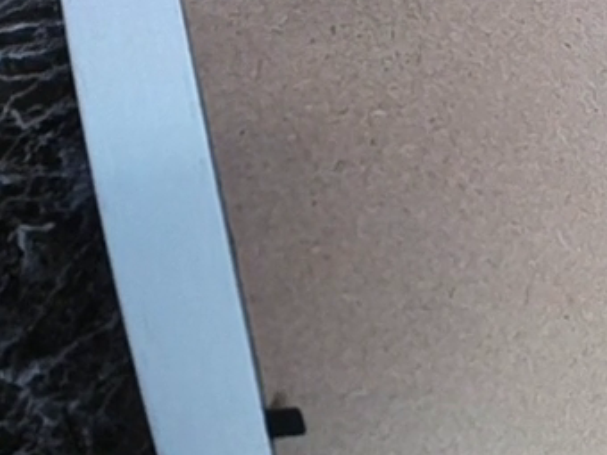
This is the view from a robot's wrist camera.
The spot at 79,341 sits 3.4 inches from the camera.
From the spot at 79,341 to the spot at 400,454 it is 2.2 inches.
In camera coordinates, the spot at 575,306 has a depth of 4.4 inches.
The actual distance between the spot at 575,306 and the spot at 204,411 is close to 2.9 inches.
